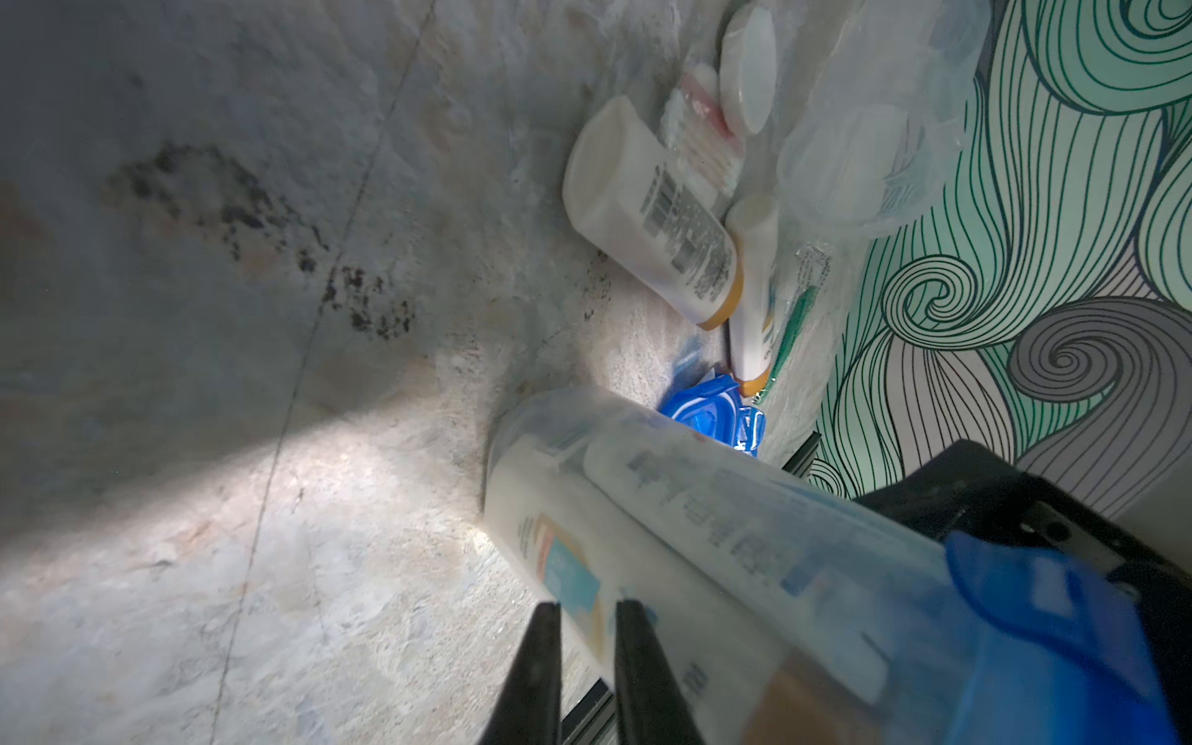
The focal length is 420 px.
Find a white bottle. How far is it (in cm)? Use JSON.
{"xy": [635, 210], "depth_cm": 13.3}
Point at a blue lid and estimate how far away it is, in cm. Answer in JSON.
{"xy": [709, 407], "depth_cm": 25.4}
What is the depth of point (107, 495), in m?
0.081
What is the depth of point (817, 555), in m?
0.088
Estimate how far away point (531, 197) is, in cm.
13.0
